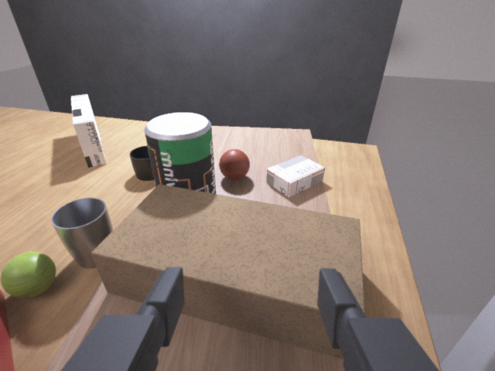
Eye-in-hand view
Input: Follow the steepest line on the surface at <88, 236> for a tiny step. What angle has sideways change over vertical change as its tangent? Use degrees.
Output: Roughly 1 degree
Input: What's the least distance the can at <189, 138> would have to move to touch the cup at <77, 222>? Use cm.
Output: Roughly 6.4 cm
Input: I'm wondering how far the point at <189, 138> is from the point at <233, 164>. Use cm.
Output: Roughly 11.1 cm
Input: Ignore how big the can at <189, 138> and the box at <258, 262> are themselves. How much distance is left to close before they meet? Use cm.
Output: Roughly 0.5 cm
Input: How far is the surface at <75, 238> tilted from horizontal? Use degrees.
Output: Roughly 89 degrees
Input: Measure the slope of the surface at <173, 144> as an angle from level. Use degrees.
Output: Roughly 90 degrees
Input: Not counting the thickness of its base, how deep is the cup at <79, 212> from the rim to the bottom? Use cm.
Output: Roughly 5.3 cm
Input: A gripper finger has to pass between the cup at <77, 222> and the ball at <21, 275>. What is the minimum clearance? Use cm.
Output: Roughly 1.4 cm
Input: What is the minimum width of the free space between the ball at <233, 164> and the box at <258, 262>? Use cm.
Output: Roughly 9.4 cm
